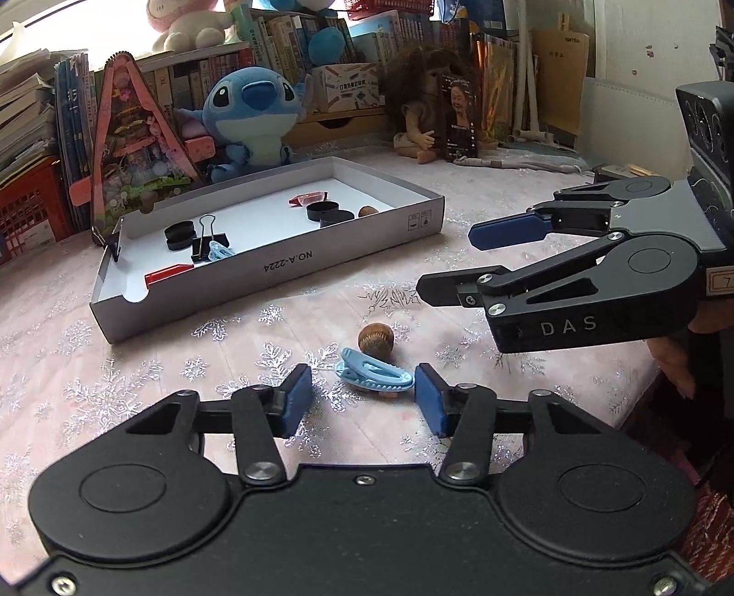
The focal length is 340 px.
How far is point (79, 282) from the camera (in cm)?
26.4
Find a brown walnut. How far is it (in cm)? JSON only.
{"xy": [376, 340], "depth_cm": 17.6}
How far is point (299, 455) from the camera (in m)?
0.14
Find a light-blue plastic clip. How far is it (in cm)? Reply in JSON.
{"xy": [374, 375], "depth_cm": 15.7}
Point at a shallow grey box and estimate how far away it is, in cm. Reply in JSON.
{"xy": [284, 263], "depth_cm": 23.8}
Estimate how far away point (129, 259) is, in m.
0.29
